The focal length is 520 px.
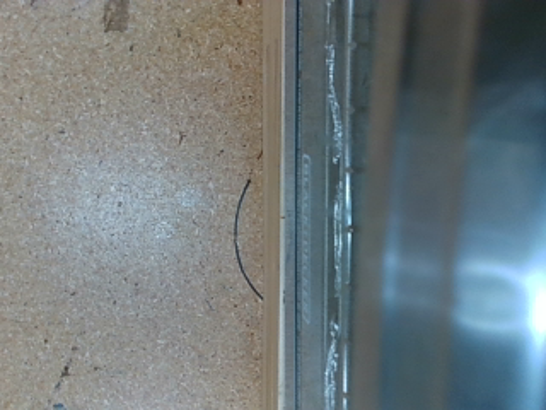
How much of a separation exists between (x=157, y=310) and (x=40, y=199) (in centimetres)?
8.6

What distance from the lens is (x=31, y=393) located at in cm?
28.9

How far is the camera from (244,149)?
28.4cm

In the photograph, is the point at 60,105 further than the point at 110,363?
No

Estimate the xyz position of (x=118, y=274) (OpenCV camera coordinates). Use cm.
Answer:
(-8.8, 3.9, 28.5)

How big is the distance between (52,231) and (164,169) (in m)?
0.07

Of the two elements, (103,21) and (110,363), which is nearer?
(103,21)

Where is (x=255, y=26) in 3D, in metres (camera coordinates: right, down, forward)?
(-0.014, -0.092, 0.274)

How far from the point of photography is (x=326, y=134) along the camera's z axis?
0.21m

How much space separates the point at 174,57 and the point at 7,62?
0.08 meters

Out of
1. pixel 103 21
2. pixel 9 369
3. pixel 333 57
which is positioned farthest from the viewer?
pixel 9 369

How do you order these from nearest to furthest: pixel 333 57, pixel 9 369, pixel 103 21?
pixel 333 57 → pixel 103 21 → pixel 9 369

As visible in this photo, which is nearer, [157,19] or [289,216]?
[289,216]

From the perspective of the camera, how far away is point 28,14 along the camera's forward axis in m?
0.26

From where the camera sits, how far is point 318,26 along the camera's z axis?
19.9 cm

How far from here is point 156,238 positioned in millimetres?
284

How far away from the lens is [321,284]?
0.22 m

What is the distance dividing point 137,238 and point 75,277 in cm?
3.8

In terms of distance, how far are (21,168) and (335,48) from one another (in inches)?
6.74

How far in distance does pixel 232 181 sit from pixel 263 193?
1.8 cm

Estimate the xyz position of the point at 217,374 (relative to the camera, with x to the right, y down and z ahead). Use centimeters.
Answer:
(-3.7, 10.0, 30.5)

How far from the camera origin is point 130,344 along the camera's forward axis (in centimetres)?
29.3

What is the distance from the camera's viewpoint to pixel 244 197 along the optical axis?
28.8cm
